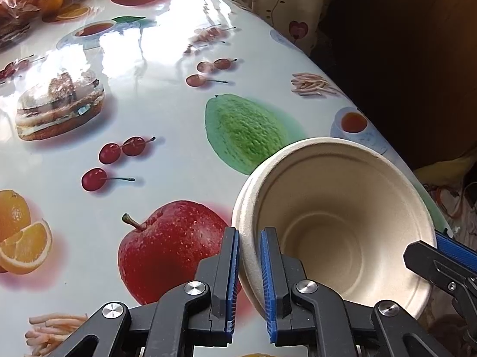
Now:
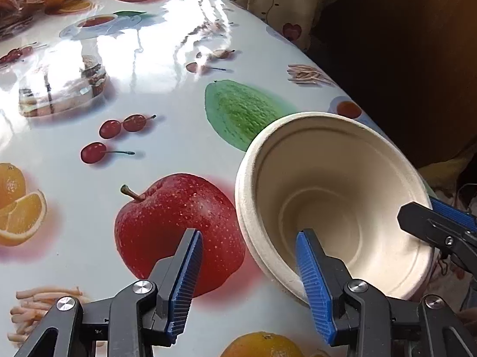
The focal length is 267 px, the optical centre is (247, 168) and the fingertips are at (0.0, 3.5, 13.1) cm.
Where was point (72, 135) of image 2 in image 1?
[72, 160]
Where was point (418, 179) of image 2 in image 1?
[427, 214]
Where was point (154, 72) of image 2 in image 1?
[153, 87]
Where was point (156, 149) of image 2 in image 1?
[156, 175]
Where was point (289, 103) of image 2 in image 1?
[292, 117]
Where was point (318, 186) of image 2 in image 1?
[323, 211]
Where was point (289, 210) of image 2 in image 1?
[291, 236]
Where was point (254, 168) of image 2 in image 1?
[259, 195]
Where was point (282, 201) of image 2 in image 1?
[285, 227]
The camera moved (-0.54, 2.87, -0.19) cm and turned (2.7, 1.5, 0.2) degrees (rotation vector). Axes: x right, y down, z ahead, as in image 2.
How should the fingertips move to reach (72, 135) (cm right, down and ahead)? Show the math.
In image 1: (72, 160)
Lens distortion: too large to triangulate
Estimated depth ≈ 17.6 cm
Right of the camera ≈ -13.7 cm
Down from the camera ≈ -2.6 cm
Offset = (right, down, depth) - fingertips = (-13.7, -2.6, 17.6) - (0.0, 3.5, 13.1) = (-13.7, -6.1, 4.5) cm
If I closed now, would that point be between the fingertips? no
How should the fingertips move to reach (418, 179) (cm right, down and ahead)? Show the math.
In image 1: (427, 214)
Lens distortion: too large to triangulate
Estimated depth ≈ 15.9 cm
Right of the camera ≈ 12.1 cm
Down from the camera ≈ 0.8 cm
Offset = (right, down, depth) - fingertips = (12.1, 0.8, 15.9) - (0.0, 3.5, 13.1) = (12.1, -2.7, 2.8) cm
If I closed now, would that point be between the fingertips? no
